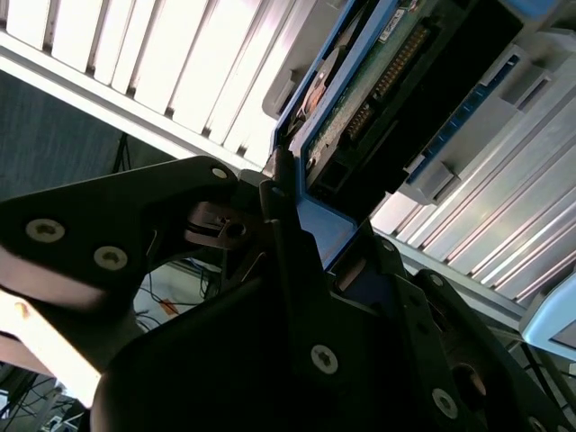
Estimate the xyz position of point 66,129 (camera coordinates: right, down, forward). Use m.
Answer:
(-0.782, -0.301, 1.250)

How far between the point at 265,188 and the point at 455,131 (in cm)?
26.0

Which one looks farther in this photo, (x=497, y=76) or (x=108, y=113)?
(x=108, y=113)

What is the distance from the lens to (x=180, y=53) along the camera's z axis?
0.321 meters

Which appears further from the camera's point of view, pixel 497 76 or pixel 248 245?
pixel 497 76

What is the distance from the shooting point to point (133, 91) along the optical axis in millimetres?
343

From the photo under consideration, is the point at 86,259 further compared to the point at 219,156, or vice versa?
the point at 219,156

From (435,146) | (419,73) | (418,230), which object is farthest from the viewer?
(418,230)

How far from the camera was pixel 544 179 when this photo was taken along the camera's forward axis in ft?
1.205

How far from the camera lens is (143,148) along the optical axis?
4.130ft

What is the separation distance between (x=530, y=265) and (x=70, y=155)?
1.431m

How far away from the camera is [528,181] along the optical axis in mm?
369

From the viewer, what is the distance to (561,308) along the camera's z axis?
0.408m

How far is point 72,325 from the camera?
0.212ft

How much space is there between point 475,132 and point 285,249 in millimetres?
321

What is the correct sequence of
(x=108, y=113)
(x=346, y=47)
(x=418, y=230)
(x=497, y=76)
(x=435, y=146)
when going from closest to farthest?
1. (x=346, y=47)
2. (x=497, y=76)
3. (x=435, y=146)
4. (x=108, y=113)
5. (x=418, y=230)

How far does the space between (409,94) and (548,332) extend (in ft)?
1.523

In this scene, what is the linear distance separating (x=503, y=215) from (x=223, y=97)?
32.6cm

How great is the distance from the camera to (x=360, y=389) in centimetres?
6.9

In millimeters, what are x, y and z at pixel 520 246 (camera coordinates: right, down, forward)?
(274, 38, 414)

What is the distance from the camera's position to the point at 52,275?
0.203 feet

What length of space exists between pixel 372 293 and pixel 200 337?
5.9cm

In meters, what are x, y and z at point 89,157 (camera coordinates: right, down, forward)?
(-0.728, -0.207, 1.304)
